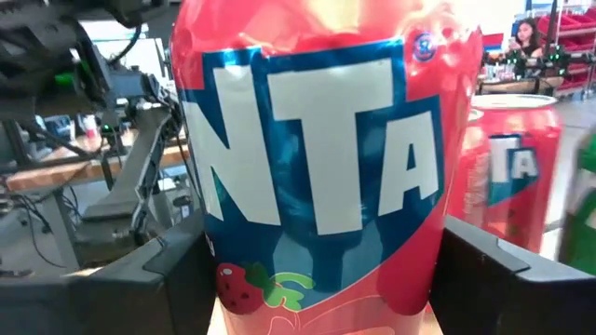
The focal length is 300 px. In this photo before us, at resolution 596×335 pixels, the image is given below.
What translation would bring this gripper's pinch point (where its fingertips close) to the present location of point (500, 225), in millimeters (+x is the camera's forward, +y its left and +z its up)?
(84, -121, -21)

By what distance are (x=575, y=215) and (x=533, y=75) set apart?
3273 millimetres

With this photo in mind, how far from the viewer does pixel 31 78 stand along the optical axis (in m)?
0.238

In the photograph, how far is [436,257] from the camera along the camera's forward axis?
8.0 cm

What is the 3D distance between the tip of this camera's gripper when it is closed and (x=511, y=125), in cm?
14.1

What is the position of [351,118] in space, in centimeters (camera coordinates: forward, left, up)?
(5.4, -1.0, 0.8)

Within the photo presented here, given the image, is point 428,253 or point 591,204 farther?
point 591,204

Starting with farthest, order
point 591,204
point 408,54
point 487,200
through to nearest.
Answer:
point 487,200 → point 591,204 → point 408,54

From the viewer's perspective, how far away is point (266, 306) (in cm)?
7.2

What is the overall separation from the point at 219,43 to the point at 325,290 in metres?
0.056

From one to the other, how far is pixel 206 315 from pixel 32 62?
0.240m

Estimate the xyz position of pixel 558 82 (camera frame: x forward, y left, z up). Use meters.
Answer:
(2.771, -2.434, 0.763)

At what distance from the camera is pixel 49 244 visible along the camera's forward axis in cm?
181.2

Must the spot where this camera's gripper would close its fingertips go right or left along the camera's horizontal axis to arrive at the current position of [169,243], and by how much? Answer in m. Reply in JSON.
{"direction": "left", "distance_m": 0.041}

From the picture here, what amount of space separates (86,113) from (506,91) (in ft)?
10.166

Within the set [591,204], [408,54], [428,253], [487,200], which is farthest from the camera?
[487,200]

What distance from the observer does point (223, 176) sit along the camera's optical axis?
0.062m

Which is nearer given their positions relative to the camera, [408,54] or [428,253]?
[408,54]

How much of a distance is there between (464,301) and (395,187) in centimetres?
4.0

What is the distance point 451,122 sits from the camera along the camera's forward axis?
6.1cm

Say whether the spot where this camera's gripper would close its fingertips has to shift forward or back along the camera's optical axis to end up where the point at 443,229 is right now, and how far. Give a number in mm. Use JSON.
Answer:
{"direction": "back", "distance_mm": 26}

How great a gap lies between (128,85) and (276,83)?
0.431 meters

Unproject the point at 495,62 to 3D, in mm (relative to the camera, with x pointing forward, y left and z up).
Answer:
(3005, -2010, 1024)

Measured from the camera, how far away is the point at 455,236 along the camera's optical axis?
0.078m

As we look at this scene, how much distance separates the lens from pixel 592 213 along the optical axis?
13.8 cm

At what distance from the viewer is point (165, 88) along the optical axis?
1.747ft
